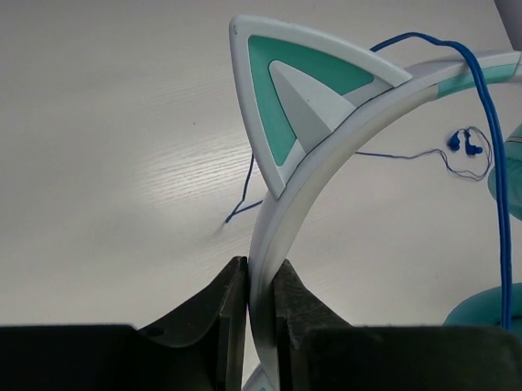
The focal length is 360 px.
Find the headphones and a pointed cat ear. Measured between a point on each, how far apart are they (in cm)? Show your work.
Headphones: at (318, 95), depth ≈ 10.4 cm
Pointed cat ear: at (301, 78), depth ≈ 10.2 cm
Offset across the image ≈ 0.7 cm
Depth offset = 10.4 − 10.2 = 0.2 cm
Straight-line distance = √(offset across the image² + depth offset²) = √(0.7² + 0.2²) = 0.7 cm
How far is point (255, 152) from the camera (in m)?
0.110
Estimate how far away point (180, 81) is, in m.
0.444
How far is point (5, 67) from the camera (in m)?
0.382
